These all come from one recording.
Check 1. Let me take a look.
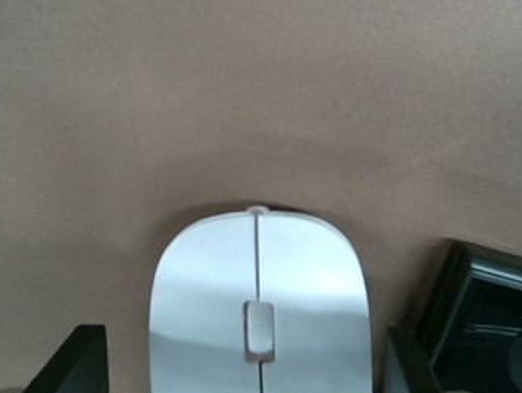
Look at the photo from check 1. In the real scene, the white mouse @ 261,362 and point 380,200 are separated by 2.0 inches, point to point.
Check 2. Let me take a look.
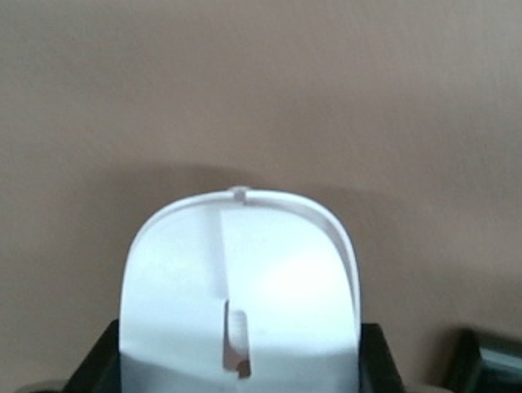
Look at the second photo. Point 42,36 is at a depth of 6.2 inches.
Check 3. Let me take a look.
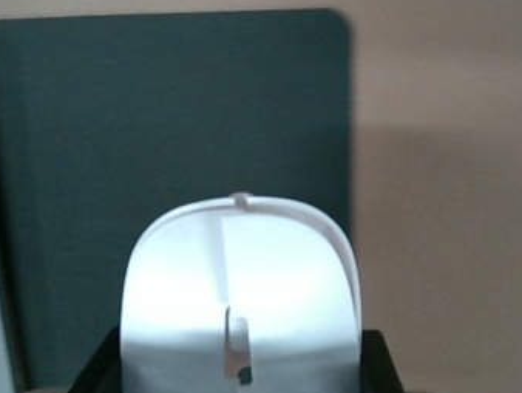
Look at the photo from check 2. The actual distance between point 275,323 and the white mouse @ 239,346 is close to 0.4 inches.
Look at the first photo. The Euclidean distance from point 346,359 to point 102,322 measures 2.6 inches.
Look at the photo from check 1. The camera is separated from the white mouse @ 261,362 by 6.0 inches.
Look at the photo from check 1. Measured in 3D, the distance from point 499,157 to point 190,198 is 3.1 inches.
